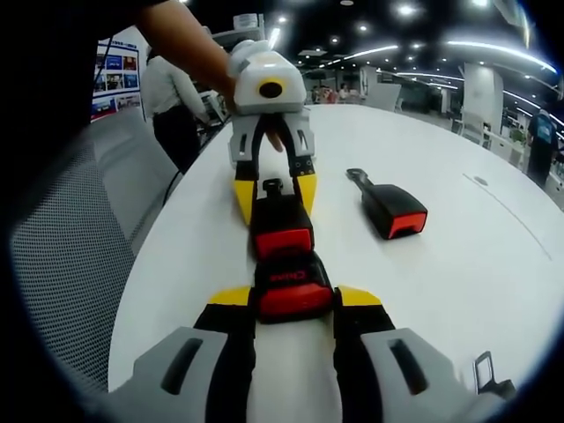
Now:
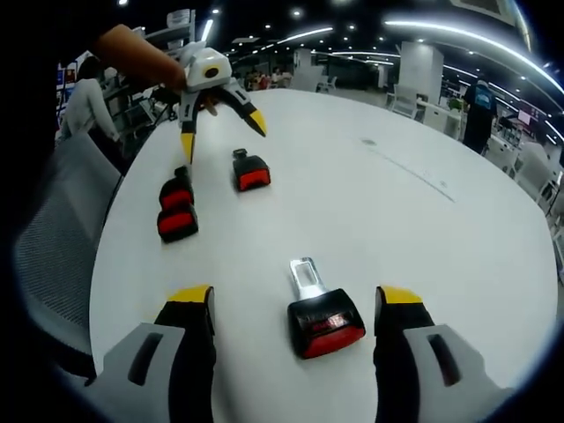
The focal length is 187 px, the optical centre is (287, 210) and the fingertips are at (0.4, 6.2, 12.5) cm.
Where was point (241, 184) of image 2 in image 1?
[394, 230]
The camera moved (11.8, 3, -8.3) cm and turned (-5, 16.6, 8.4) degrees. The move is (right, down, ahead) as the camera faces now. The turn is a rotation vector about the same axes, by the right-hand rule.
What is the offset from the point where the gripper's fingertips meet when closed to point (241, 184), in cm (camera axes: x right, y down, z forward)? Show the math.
In image 1: (394, 230)
Lens distortion: too large to triangulate
Estimated depth ≈ 26.2 cm
Right of the camera ≈ -6.6 cm
Down from the camera ≈ -3.7 cm
Offset = (right, down, depth) - fingertips = (-6.6, -3.7, 26.2) - (0.4, 6.2, 12.5) = (-7.0, -9.9, 13.7) cm
Between the fingers? no
